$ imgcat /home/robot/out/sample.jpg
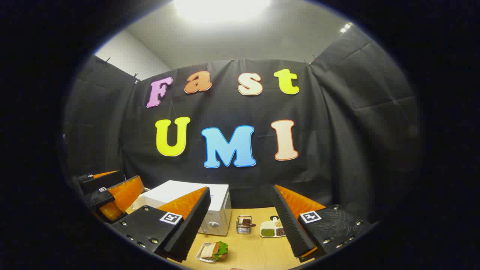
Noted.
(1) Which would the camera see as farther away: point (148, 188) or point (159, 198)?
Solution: point (148, 188)
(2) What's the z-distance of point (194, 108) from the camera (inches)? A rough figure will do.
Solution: 31 inches
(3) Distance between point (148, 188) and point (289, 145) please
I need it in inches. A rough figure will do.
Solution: 47 inches
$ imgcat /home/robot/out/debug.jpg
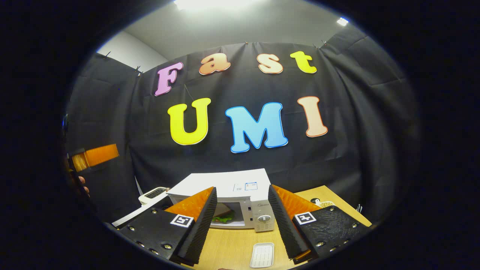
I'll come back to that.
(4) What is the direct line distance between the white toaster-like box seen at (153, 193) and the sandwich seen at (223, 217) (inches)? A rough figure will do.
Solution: 16 inches
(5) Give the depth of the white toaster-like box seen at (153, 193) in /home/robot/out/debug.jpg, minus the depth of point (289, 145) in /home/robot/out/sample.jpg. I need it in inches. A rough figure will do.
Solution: -12 inches
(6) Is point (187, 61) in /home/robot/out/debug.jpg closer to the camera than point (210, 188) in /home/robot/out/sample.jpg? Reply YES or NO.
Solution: NO
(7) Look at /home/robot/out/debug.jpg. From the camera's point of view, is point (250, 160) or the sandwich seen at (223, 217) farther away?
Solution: point (250, 160)
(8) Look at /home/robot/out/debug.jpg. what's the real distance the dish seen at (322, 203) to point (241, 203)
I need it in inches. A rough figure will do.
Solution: 17 inches
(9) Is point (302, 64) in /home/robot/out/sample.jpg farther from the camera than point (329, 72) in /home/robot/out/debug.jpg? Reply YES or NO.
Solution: YES
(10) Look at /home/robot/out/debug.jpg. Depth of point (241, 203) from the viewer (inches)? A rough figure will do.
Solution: 14 inches
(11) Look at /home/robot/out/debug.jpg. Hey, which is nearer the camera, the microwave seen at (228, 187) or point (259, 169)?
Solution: the microwave seen at (228, 187)
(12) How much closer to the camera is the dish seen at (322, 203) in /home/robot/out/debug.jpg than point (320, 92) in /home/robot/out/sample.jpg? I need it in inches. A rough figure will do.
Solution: 14 inches
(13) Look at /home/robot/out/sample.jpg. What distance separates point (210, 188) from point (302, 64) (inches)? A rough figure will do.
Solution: 54 inches
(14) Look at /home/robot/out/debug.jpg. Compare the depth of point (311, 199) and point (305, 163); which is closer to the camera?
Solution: point (311, 199)
